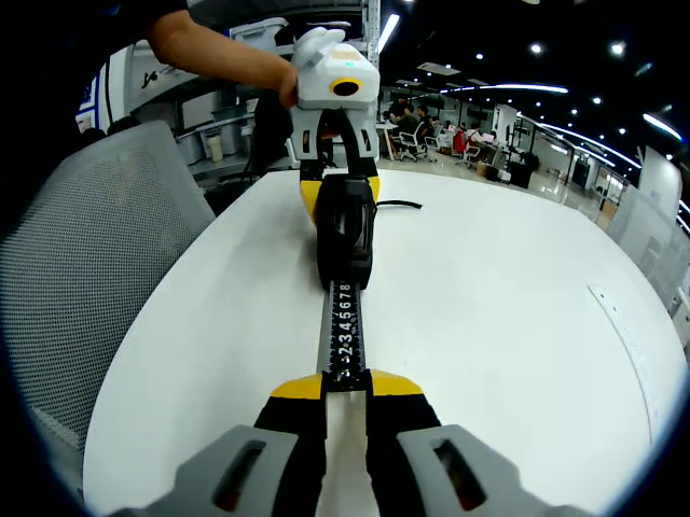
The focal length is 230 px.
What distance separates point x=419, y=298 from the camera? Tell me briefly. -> Estimated at 7.5 inches.
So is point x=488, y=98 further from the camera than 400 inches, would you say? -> nope
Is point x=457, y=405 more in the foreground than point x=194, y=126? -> yep
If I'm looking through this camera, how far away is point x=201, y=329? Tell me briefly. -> Around 6.1 inches.
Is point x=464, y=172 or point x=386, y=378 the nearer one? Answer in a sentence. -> Pretty sure it's point x=386, y=378.
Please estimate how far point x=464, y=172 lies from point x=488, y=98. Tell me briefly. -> Straight line: 120.0 inches.
